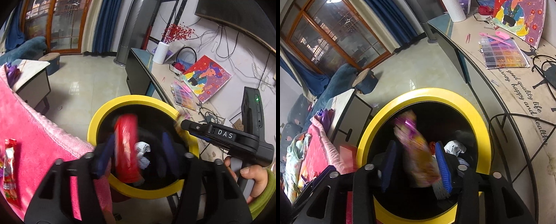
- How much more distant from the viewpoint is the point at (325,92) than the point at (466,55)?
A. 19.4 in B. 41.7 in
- B
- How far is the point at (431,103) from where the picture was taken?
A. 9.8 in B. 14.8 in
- A
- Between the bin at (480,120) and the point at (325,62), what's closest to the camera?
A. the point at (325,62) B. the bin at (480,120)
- B
